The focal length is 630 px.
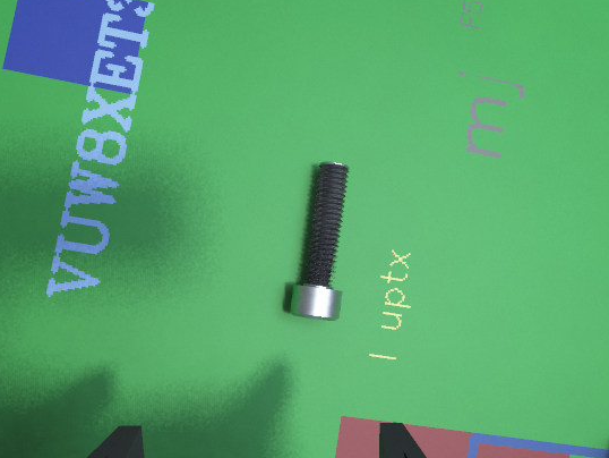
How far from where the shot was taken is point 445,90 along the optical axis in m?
0.174

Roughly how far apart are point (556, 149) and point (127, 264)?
0.121m

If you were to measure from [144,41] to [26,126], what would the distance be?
0.118 ft

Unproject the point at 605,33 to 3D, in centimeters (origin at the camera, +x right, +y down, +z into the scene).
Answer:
(8.8, -5.7, 18.3)

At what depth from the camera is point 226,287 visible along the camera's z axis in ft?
0.528

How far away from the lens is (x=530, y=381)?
0.171 meters

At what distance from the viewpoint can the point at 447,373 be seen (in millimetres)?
168

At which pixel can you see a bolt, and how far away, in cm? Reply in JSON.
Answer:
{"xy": [323, 247], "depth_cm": 15.6}

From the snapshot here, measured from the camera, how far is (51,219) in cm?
15.6

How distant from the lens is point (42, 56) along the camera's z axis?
0.520 feet

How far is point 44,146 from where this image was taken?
0.515 feet

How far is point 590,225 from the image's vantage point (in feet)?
0.581

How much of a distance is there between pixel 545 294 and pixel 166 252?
0.336 feet

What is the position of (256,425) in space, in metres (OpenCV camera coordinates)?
(-0.012, 0.049, 0.159)

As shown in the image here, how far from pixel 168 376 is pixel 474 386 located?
0.263ft
